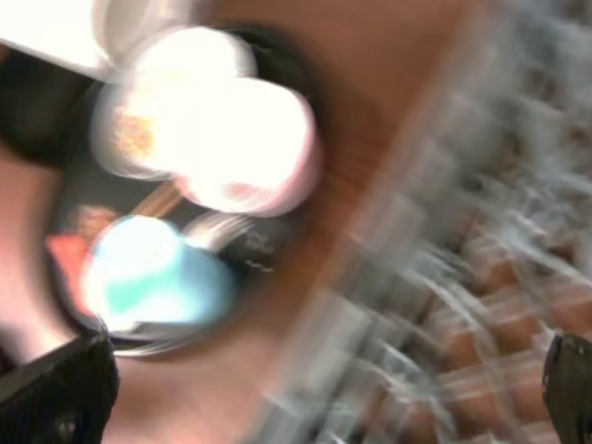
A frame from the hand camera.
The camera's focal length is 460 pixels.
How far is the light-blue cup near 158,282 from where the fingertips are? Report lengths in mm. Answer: approx 255mm
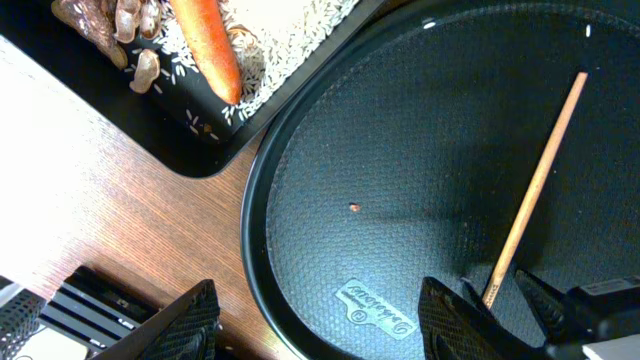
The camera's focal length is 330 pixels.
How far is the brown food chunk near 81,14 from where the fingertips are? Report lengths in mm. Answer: approx 212mm
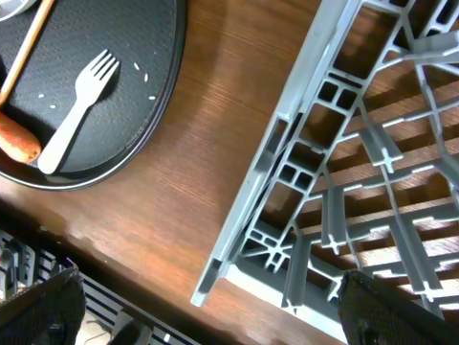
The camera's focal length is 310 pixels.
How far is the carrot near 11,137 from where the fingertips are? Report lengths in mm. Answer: approx 324mm
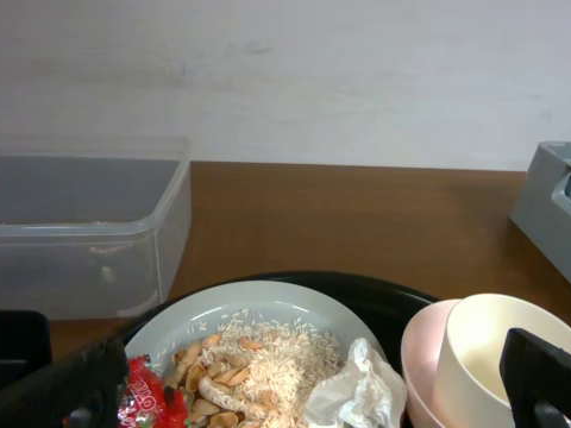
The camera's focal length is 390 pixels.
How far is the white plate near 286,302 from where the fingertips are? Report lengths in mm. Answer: approx 243mm
